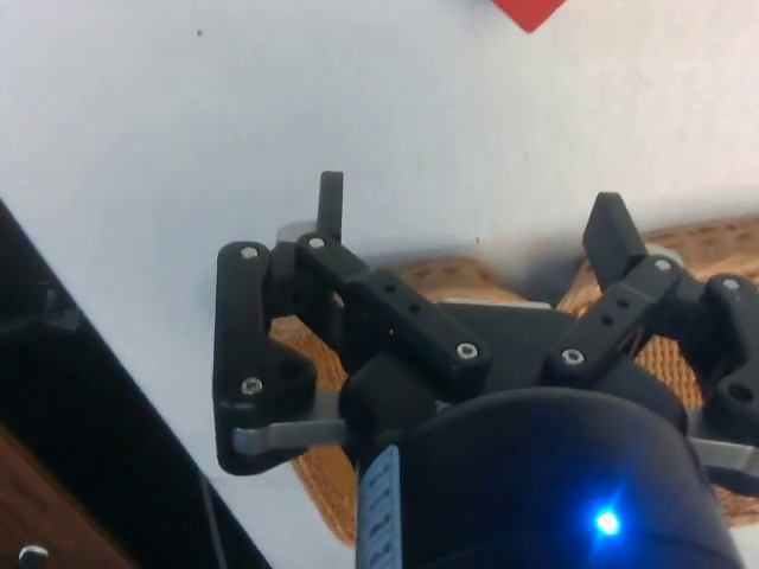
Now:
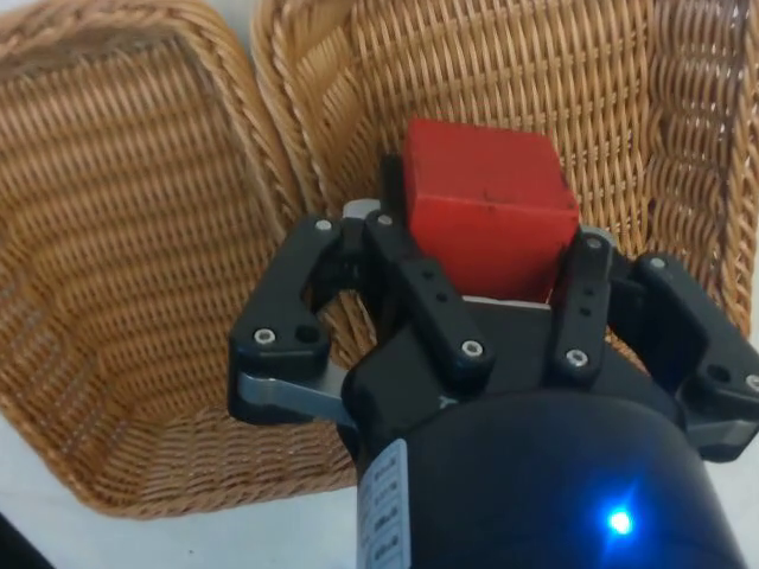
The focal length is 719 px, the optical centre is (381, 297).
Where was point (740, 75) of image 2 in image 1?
out of view
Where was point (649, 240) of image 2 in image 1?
out of view
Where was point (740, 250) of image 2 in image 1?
out of view
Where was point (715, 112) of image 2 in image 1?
out of view
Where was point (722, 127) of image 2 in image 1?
out of view
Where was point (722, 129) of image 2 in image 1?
out of view
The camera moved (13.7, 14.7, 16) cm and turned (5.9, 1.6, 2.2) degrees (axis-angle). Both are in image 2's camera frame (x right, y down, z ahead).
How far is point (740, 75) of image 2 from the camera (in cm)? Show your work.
Same point in image 1: out of view, so can't triangulate
Depth by eye ≈ 28.5 cm
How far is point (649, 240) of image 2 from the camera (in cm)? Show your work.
Same point in image 1: out of view, so can't triangulate
Depth by eye ≈ 38.0 cm
